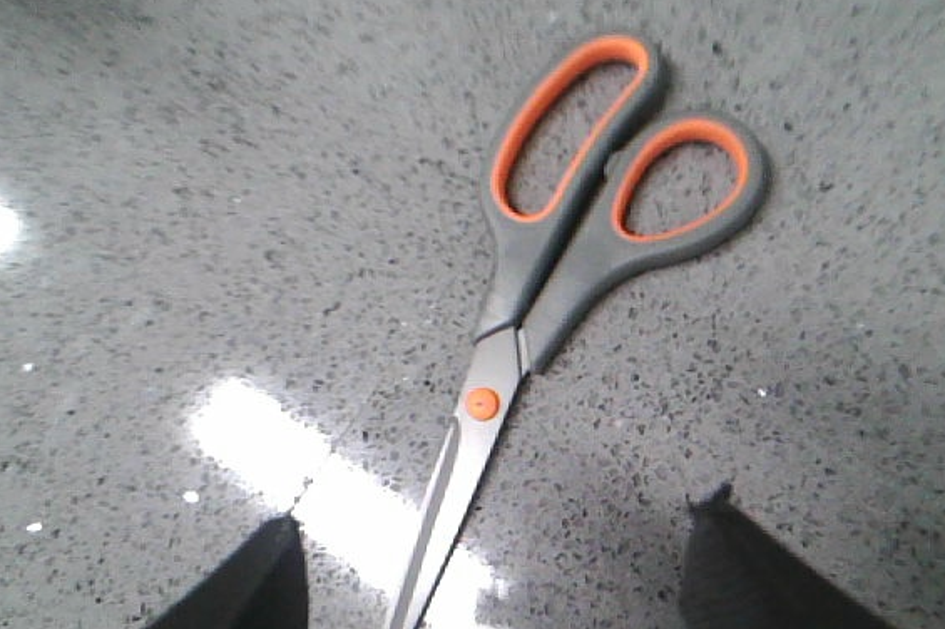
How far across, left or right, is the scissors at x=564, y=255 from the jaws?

right 20 millimeters

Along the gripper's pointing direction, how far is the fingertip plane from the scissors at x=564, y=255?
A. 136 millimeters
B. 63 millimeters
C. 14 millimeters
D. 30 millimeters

A

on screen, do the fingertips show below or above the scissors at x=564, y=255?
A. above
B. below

B

